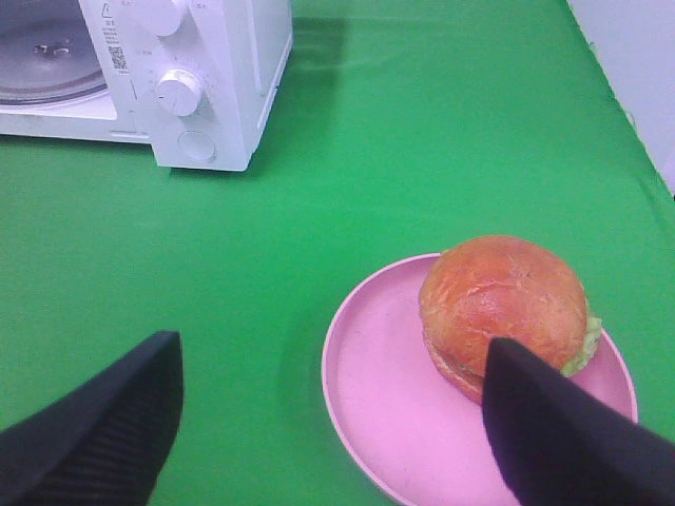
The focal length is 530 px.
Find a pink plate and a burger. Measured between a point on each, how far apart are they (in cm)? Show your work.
Pink plate: pixel (380, 391), depth ≈ 38.3 cm
Burger: pixel (505, 306), depth ≈ 32.0 cm
Offset in the image plane ≈ 10.0 cm
Depth offset = 38.3 - 32.0 = 6.3 cm
Distance = √(offset in the image plane² + depth offset²) = √(10.0² + 6.3²) = 11.8 cm
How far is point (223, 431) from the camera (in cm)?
36.9
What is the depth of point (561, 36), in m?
0.761
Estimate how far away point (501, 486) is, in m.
0.340
